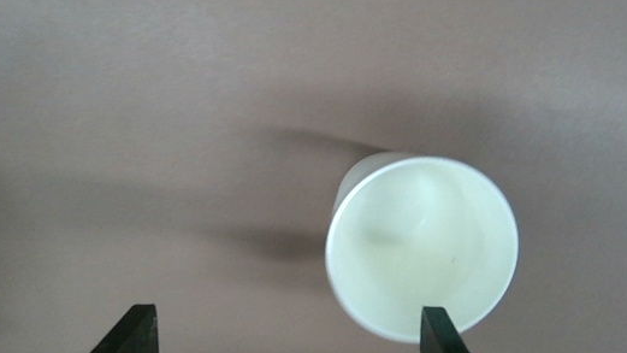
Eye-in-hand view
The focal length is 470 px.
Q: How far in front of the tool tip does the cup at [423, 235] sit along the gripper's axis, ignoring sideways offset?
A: Around 97 mm
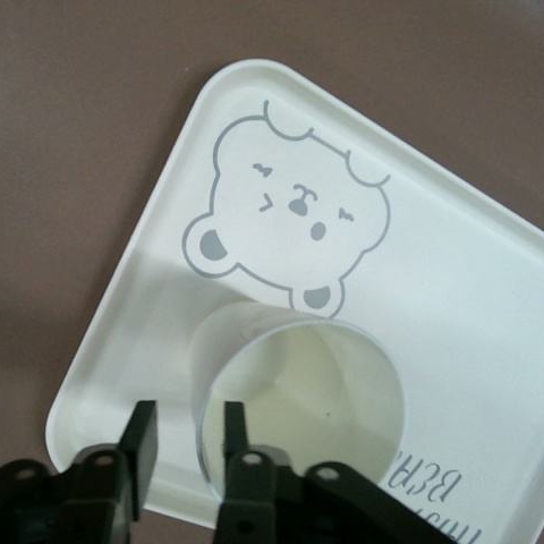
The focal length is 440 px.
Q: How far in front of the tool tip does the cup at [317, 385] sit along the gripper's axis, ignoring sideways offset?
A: Around 37 mm
